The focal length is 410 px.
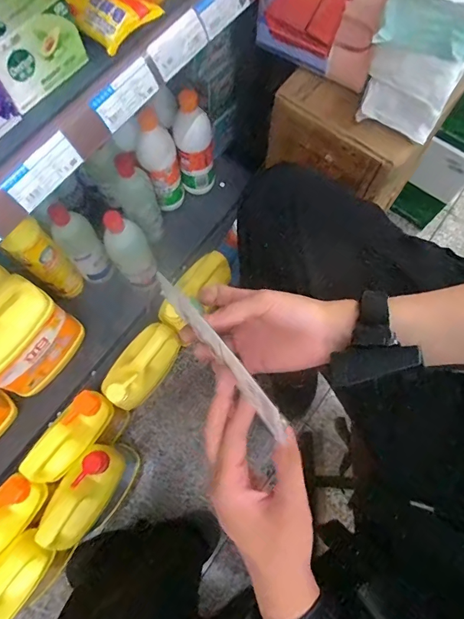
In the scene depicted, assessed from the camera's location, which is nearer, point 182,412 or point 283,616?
point 283,616

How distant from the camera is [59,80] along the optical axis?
1.335 ft

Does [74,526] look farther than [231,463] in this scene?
Yes

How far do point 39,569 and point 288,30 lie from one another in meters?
0.83

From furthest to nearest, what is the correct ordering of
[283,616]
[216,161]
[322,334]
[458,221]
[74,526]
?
[458,221], [216,161], [74,526], [322,334], [283,616]

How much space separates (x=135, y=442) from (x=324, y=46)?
2.404 ft

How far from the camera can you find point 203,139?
0.69m

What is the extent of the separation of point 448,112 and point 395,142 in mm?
192

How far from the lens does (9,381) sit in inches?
23.09

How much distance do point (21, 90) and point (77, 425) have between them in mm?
448

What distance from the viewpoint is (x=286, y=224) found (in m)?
0.81

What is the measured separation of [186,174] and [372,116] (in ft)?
1.15

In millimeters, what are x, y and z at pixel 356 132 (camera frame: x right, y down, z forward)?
(179, -253, 593)

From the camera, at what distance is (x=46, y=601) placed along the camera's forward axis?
722 millimetres

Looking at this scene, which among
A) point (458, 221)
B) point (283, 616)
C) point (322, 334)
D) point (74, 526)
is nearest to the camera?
point (283, 616)

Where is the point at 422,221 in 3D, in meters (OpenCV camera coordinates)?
(0.440, -0.203, 0.956)

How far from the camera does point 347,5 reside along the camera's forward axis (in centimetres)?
50.9

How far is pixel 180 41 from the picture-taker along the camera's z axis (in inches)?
18.12

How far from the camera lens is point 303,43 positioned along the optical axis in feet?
1.91

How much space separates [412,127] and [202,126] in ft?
1.05

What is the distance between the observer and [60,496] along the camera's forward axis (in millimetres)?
573

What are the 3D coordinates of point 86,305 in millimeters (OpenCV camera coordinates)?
(-271, -7, 771)

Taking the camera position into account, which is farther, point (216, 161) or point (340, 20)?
point (216, 161)
